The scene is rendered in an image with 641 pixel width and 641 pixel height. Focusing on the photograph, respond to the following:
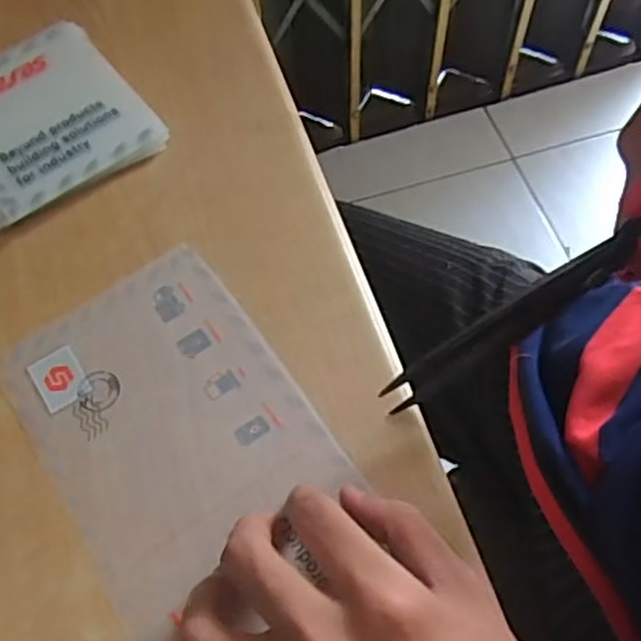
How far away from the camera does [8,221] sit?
0.344 metres

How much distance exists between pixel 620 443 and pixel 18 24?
16.96 inches

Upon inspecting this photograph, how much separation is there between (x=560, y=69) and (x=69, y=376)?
1.387m

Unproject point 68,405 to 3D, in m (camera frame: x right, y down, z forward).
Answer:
(-0.112, 0.038, 0.306)

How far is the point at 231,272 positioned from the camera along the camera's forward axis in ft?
1.105

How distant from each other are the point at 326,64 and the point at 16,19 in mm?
828

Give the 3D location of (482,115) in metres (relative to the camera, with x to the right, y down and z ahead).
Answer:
(0.309, -0.391, 1.393)

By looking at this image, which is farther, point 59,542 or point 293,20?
point 293,20

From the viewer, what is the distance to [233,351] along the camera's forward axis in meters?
0.317

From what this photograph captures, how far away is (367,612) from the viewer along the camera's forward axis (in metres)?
0.202

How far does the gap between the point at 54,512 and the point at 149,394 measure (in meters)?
0.063

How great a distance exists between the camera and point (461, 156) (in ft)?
4.396

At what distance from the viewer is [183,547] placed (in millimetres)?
278

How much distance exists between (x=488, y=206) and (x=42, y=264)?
106.0 centimetres

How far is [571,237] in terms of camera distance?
125.7 cm

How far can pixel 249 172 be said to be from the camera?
0.366m

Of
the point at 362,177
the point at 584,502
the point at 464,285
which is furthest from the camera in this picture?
the point at 362,177

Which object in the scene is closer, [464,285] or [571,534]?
[571,534]

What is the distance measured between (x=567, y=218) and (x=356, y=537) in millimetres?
1160

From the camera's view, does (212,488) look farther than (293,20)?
No

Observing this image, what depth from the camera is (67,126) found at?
14.57 inches

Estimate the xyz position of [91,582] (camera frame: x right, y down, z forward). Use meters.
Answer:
(-0.091, 0.104, 0.271)

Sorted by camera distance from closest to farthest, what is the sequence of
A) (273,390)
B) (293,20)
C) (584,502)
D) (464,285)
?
1. (273,390)
2. (584,502)
3. (464,285)
4. (293,20)
